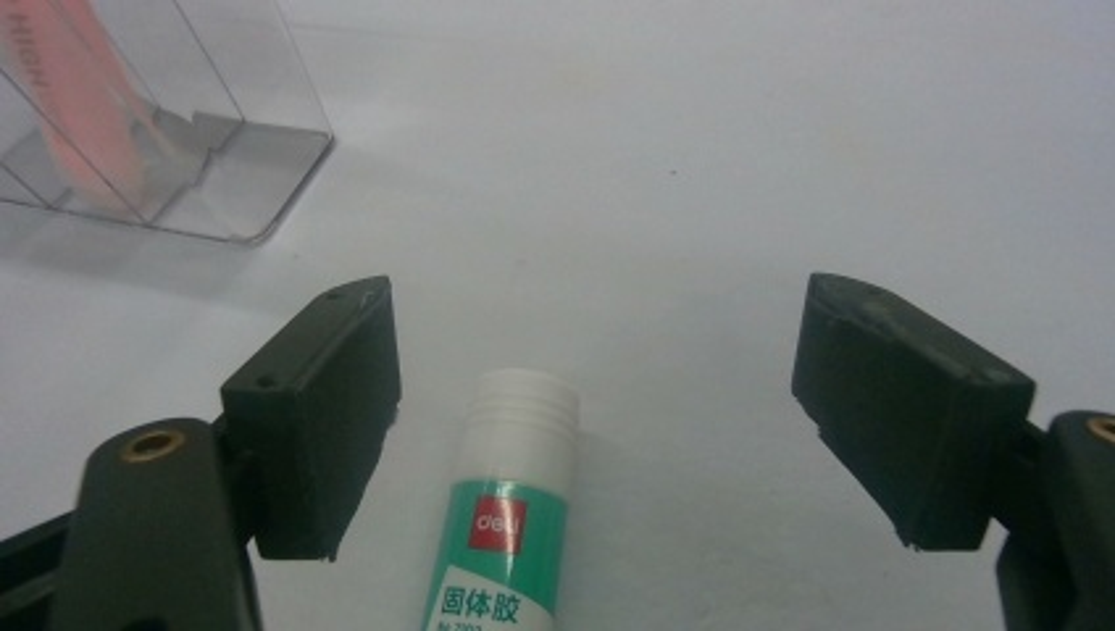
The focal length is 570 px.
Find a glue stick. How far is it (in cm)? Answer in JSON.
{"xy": [493, 584], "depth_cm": 10.2}
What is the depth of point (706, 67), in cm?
23.1
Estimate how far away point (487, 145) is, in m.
0.210
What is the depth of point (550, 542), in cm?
11.1
